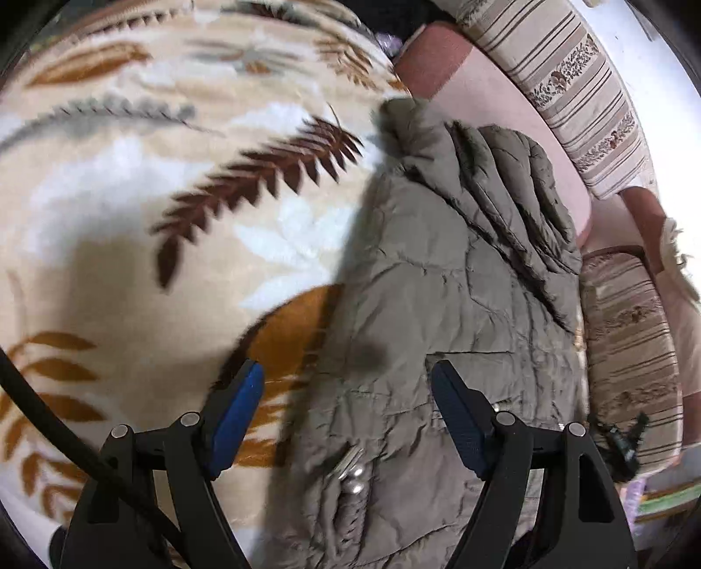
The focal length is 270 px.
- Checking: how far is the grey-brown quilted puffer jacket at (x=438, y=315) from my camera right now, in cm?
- 18.1 centimeters.
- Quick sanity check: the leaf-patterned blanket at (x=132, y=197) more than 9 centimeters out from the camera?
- yes
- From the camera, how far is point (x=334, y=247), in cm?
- 19.0 centimeters, roughly.
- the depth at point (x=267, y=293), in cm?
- Approximately 14.9 centimeters.
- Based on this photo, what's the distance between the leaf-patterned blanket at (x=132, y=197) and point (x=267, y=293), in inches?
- I get 4.2 inches.
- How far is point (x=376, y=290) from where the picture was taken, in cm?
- Approximately 16.3 centimeters.
